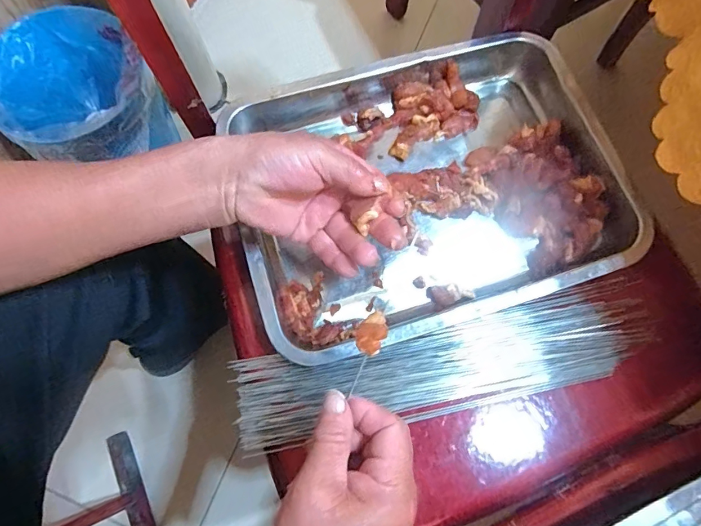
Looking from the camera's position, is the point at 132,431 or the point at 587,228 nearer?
the point at 587,228

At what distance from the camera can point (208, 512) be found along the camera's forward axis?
0.729 metres

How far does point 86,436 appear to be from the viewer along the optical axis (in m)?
0.728

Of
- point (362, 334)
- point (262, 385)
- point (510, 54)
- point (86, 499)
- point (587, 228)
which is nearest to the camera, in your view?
point (362, 334)

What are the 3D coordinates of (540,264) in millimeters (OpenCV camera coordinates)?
(178, 1, 408)

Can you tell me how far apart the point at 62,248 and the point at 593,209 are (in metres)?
0.441

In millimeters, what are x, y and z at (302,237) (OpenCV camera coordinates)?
(-38, -20, 347)

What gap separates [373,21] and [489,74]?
0.764 metres

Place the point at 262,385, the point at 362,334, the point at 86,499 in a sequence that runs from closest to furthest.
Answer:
the point at 362,334, the point at 262,385, the point at 86,499

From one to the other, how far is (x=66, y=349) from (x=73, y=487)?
47.6 cm

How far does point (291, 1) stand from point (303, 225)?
97.8cm

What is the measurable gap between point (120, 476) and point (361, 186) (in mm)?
688

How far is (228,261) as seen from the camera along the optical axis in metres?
0.403

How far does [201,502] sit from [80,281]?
1.770ft

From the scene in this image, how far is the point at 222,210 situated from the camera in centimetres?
31.4

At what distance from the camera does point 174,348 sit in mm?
677

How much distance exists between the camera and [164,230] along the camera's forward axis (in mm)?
310

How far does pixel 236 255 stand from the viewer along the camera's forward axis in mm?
402

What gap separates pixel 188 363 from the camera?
780 millimetres

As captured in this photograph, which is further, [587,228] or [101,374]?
[101,374]

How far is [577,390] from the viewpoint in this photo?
1.280 feet

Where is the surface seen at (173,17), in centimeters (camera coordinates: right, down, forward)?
(-30.8, -42.7, 75.3)

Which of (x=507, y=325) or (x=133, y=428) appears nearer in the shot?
(x=507, y=325)
